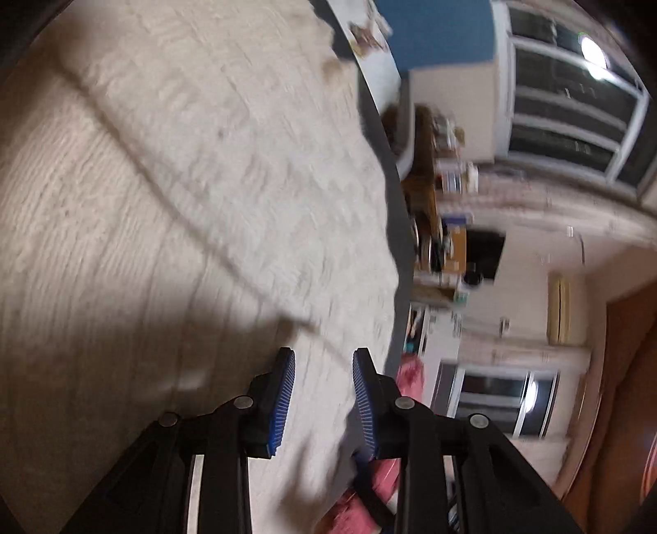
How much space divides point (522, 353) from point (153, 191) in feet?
10.241

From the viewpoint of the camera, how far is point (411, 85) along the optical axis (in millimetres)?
587

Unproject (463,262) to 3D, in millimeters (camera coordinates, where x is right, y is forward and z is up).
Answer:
(1163, 1863, 203)

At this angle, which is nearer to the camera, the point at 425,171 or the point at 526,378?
the point at 425,171

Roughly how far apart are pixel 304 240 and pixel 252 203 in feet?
0.131

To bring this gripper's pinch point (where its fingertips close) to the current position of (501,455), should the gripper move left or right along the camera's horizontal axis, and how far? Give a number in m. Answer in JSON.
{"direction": "right", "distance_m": 0.048}

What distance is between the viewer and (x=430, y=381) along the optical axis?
241.7cm

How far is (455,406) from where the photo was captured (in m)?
2.383

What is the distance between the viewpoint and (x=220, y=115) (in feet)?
0.197

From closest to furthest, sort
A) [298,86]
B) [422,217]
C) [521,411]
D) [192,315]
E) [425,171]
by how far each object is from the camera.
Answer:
[192,315], [298,86], [425,171], [422,217], [521,411]

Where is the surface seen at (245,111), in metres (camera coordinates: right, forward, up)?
(-0.027, 0.069, 0.060)

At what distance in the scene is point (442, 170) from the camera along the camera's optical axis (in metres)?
1.015

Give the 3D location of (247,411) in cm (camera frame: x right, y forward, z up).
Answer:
(-2.3, 6.8, -3.8)

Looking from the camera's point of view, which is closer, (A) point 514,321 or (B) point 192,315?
(B) point 192,315

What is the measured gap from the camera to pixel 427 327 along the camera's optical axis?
2.513 meters

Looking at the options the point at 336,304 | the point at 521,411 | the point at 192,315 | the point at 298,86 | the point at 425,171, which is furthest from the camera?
the point at 521,411

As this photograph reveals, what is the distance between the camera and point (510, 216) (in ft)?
4.025

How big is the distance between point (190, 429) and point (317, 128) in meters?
0.142

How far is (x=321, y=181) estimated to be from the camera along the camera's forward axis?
12.6cm

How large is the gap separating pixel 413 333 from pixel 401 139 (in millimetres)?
2287

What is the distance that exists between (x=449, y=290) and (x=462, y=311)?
1.141 feet

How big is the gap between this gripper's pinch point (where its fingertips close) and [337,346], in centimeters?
4.1

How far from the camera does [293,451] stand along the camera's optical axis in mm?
133

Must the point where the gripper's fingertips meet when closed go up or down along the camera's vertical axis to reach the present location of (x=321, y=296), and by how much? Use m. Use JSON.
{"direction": "up", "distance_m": 0.029}

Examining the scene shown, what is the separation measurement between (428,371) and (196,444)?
279.0 centimetres

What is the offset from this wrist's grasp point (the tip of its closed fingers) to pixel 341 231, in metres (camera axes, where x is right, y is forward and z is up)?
(0.012, 0.026, 0.069)

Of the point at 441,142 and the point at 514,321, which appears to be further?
the point at 514,321
